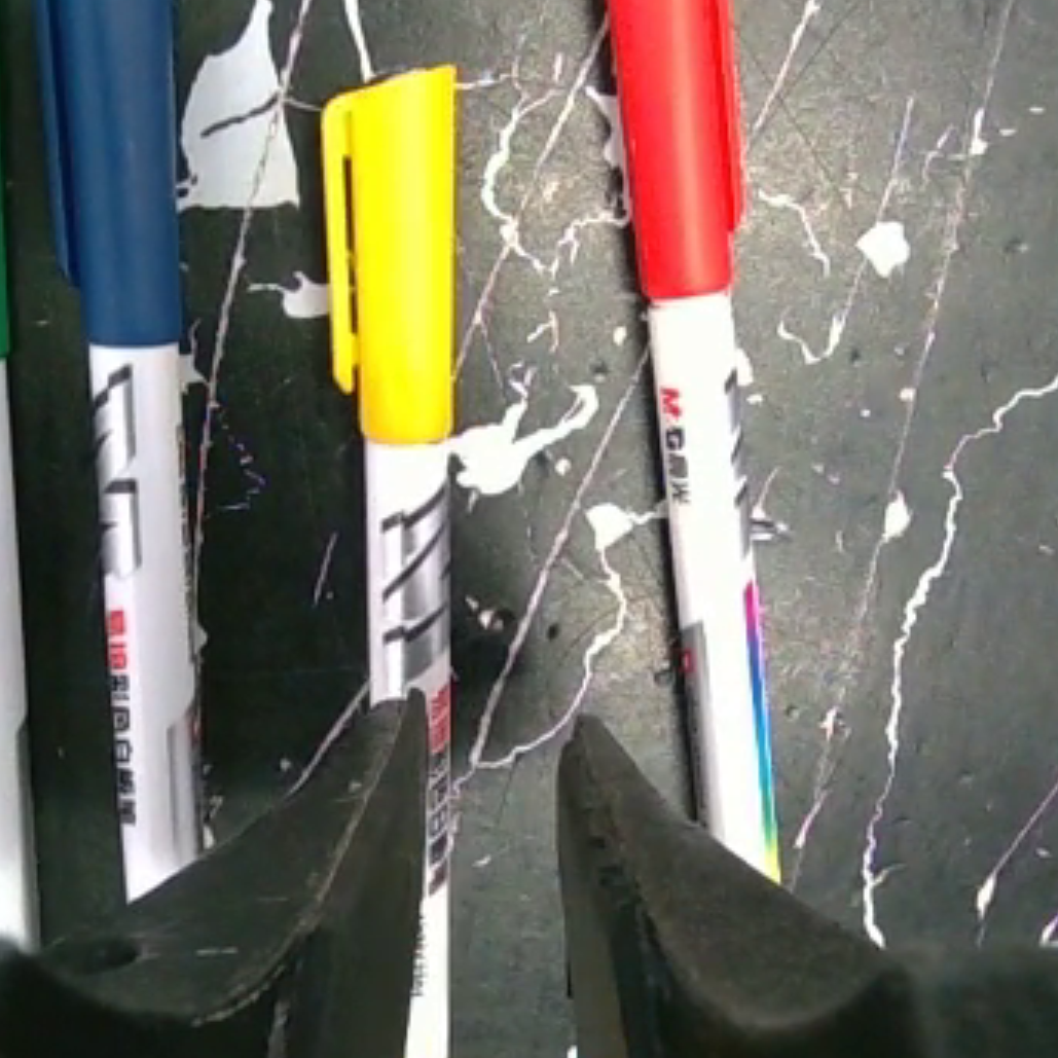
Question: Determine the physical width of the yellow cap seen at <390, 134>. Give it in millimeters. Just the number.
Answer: 14

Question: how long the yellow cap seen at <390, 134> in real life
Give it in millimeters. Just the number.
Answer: 39

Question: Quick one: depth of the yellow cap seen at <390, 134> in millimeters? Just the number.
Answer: 128

